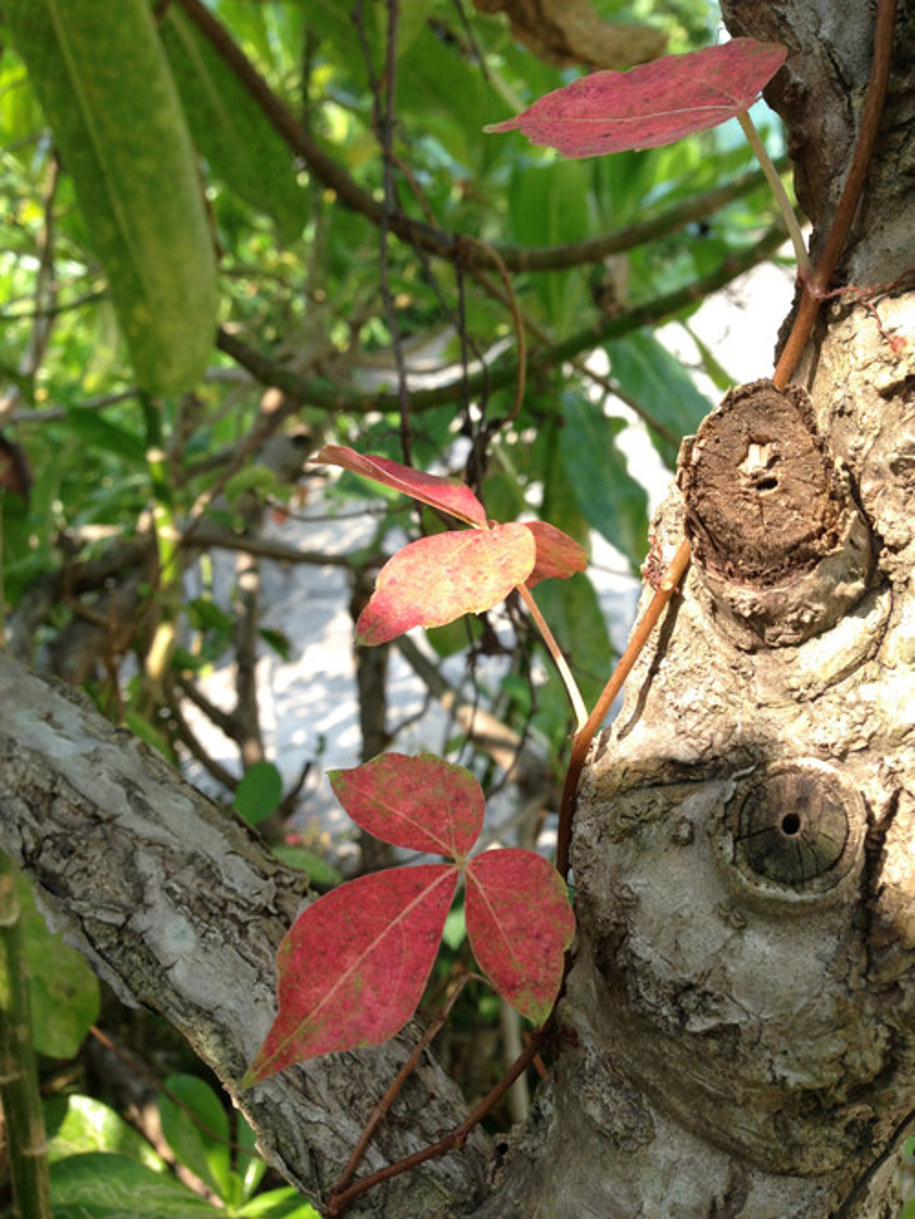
Check which of the pink leaf @ (650, 101) and the spot at pixel (99, 787) is farther from the camera.
The spot at pixel (99, 787)

From the camera, how far is the three-lobed leaf @ (407, 919)? I need it in mm.
409 millimetres

Depth of the round knot in bark @ (771, 518) from the viewer? I need it in mm.
393 millimetres

How far is the spot at pixel (806, 895) from where the picture was taken? I need it in mm.
387 millimetres

The spot at pixel (870, 593) — depth? I need it in mm.
406 millimetres

